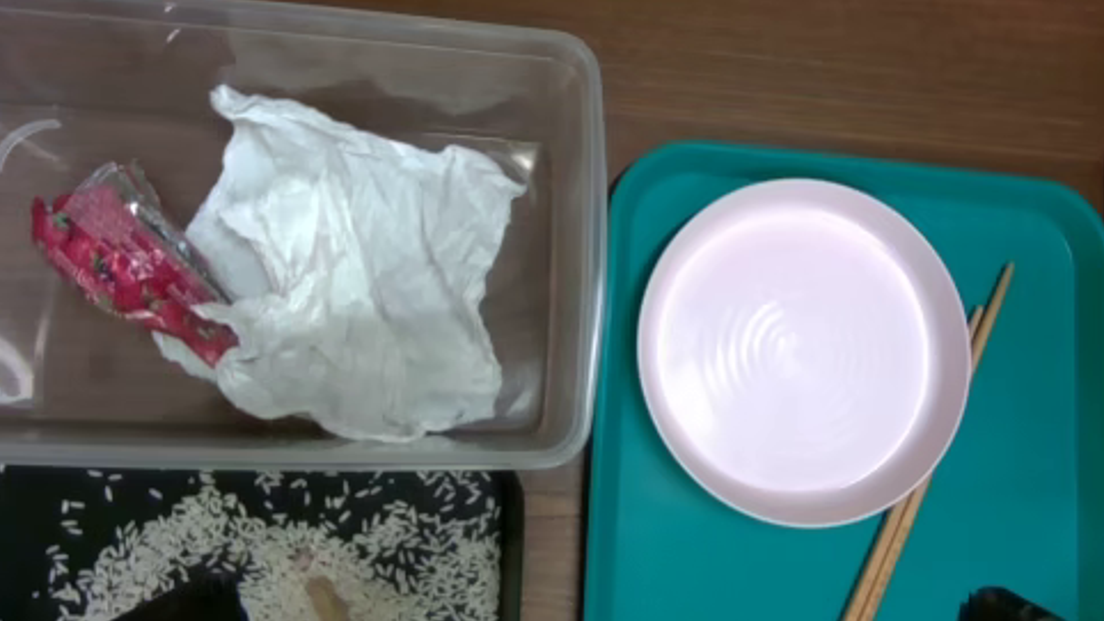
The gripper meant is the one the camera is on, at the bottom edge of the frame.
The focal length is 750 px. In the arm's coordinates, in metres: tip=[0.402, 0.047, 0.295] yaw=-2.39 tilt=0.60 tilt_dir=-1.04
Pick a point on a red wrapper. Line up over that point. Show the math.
Red wrapper: at (106, 237)
Spot straight below the gripper: (516, 485)
Offset right in the picture ≈ -0.194 m
Offset up in the picture ≈ 0.114 m
Picture right, in the arm's axes = (cos(yaw), sin(yaw)) = (cos(-2.39), sin(-2.39)) = (-0.731, -0.683)
Picture up, in the arm's axes = (-sin(yaw), cos(yaw)) = (0.683, -0.731)
Move = offset right · picture right + offset up · picture up = -0.194 · (-0.731, -0.683) + 0.114 · (0.683, -0.731) = (0.220, 0.049) m
Target = tip + move = (0.402, 0.047) + (0.220, 0.049) = (0.622, 0.096) m
Length of the move = √(0.220² + 0.049²) = 0.225 m
Lined up before moving (within 0.02 m)? 0.225 ≥ 0.02, so no
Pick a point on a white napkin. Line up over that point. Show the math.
White napkin: at (344, 232)
Spot straight below the gripper: (516, 485)
Offset right in the picture ≈ -0.090 m
Offset up in the picture ≈ 0.126 m
Picture right, in the arm's axes = (cos(yaw), sin(yaw)) = (cos(-2.39), sin(-2.39)) = (-0.731, -0.683)
Picture up, in the arm's axes = (-sin(yaw), cos(yaw)) = (0.683, -0.731)
Move = offset right · picture right + offset up · picture up = -0.090 · (-0.731, -0.683) + 0.126 · (0.683, -0.731) = (0.152, -0.031) m
Target = tip + move = (0.402, 0.047) + (0.152, -0.031) = (0.554, 0.016) m
Length of the move = √(0.152² + (-0.031)²) = 0.155 m
Lined up before moving (within 0.02 m)? 0.155 ≥ 0.02, so no
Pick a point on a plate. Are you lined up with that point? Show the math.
Plate: at (802, 337)
Spot straight below the gripper: (516, 485)
Offset right in the picture ≈ 0.157 m
Offset up in the picture ≈ 0.083 m
Picture right, in the arm's axes = (cos(yaw), sin(yaw)) = (cos(-2.39), sin(-2.39)) = (-0.731, -0.683)
Picture up, in the arm's axes = (-sin(yaw), cos(yaw)) = (0.683, -0.731)
Move = offset right · picture right + offset up · picture up = 0.157 · (-0.731, -0.683) + 0.083 · (0.683, -0.731) = (-0.058, -0.168) m
Target = tip + move = (0.402, 0.047) + (-0.058, -0.168) = (0.344, -0.121) m
Length of the move = √((-0.058)² + (-0.168)²) = 0.178 m
Lined up (within 0.02 m)? 0.178 ≥ 0.02, so no
